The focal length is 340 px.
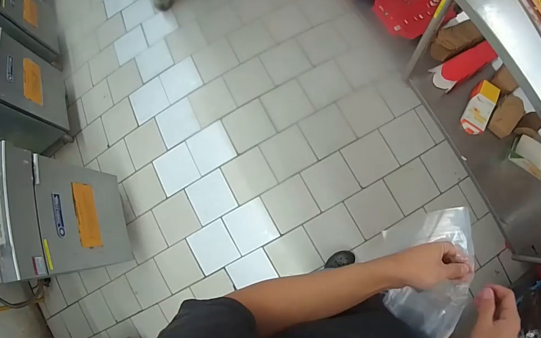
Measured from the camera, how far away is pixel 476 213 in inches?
50.15

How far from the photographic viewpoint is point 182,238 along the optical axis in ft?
4.79

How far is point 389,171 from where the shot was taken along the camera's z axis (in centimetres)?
137.2

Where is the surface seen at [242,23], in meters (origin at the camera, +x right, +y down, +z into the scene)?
(-0.158, -0.699, 1.548)

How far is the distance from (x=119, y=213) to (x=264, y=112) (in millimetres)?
777

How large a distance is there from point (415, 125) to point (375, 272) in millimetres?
1151

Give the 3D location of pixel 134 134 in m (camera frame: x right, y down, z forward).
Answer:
(-0.657, -0.159, 1.537)

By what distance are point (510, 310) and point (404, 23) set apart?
4.015 ft

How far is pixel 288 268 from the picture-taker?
1.40m

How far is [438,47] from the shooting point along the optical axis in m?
1.22

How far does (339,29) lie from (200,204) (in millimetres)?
988

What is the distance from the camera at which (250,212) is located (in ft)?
4.73

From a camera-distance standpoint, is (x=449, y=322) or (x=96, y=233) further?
(x=96, y=233)

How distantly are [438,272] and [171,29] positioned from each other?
1623mm

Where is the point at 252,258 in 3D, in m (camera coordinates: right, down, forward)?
(-0.082, 0.374, 1.404)

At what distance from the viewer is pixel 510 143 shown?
3.783 ft

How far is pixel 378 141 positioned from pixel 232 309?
46.91 inches

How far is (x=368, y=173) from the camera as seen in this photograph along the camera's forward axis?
1.39 meters

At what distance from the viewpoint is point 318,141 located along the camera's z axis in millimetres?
1445
